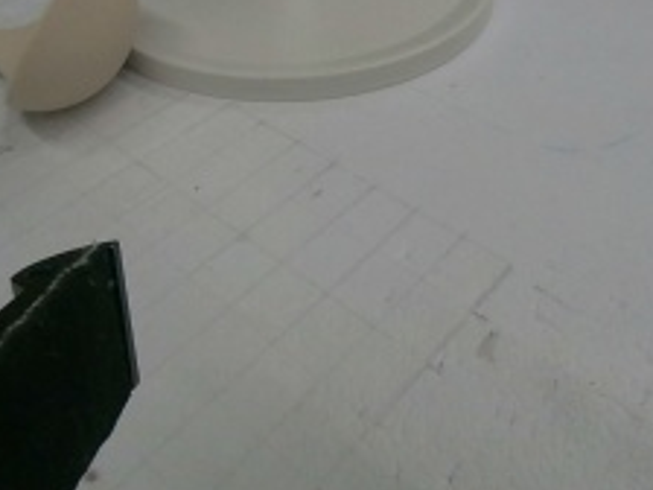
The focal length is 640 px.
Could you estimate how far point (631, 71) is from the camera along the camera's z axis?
275 millimetres

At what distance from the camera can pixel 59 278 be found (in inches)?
3.17

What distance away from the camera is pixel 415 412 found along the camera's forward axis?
17.1cm

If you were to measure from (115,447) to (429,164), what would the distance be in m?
0.144

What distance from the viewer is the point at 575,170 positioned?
0.233 metres

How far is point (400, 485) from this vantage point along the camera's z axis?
0.519 ft

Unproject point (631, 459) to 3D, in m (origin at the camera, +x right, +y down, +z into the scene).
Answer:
(0.079, 0.055, 0.159)

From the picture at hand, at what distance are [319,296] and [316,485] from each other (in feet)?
0.195

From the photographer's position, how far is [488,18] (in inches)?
12.05

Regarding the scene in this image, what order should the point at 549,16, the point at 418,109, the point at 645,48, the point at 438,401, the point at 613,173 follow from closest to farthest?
the point at 438,401 → the point at 613,173 → the point at 418,109 → the point at 645,48 → the point at 549,16

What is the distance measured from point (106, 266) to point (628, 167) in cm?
20.5

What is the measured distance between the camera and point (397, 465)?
162 millimetres

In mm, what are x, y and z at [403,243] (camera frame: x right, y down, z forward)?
(26, -1, 212)

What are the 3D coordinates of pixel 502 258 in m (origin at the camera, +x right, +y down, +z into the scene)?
(0.058, 0.004, 0.206)

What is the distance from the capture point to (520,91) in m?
0.268

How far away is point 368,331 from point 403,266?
27mm

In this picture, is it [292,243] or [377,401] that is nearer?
[377,401]

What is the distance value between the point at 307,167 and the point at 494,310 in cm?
9.0

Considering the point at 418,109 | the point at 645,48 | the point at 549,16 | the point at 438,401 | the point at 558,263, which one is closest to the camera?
the point at 438,401

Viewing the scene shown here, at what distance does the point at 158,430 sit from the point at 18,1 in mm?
267

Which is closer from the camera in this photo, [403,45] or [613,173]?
[613,173]

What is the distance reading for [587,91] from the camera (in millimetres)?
266

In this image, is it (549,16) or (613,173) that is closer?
(613,173)
